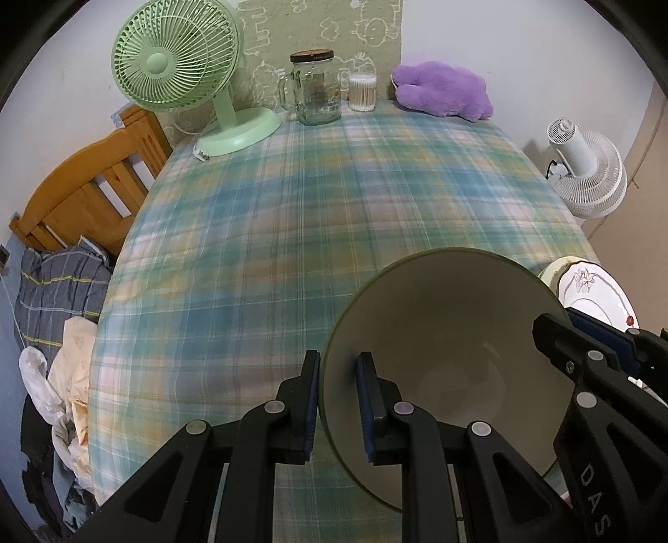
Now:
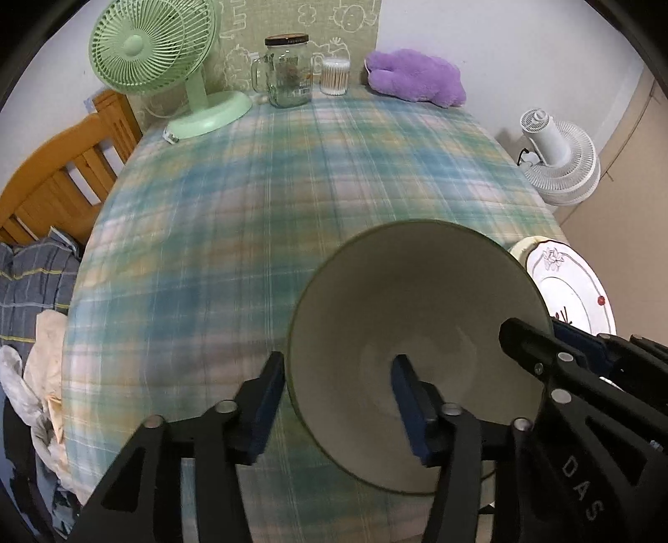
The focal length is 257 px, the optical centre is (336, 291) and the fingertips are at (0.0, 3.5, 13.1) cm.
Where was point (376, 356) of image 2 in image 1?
[409, 383]
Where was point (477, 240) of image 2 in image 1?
[508, 267]
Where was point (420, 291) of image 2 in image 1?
[454, 322]
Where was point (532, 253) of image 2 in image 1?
[563, 276]
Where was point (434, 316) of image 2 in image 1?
[467, 347]
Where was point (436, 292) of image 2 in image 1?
[469, 323]
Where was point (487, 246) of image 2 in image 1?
[517, 273]
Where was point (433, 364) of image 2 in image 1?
[463, 393]
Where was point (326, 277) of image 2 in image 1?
[363, 302]
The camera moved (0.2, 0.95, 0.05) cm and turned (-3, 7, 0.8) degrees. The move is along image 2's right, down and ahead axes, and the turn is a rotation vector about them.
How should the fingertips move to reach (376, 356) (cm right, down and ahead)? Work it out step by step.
Match in image 1: (409, 383)
Lens distortion: too large to triangulate
Depth ≈ 13.8 cm
Right of the camera = (x - centre x) · depth / focal length = (376 - 336) · 13.8 / 257 = 2.1 cm
Down from the camera = (y - centre y) · depth / focal length = (356 - 291) · 13.8 / 257 = 3.5 cm
Offset = (right, down, depth) - fingertips = (2.1, 3.5, 13.8) - (0.0, 3.5, 13.1) = (2.1, 0.0, 0.7) cm
Between the fingers? maybe
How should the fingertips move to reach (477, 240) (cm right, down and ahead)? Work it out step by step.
Match in image 1: (508, 267)
Lens distortion: too large to triangulate
Depth ≈ 11.7 cm
Right of the camera ≈ 7.3 cm
Down from the camera ≈ -2.6 cm
Offset = (right, down, depth) - fingertips = (7.3, -2.6, 11.7) - (0.0, 3.5, 13.1) = (7.3, -6.1, -1.4) cm
Between the fingers? no
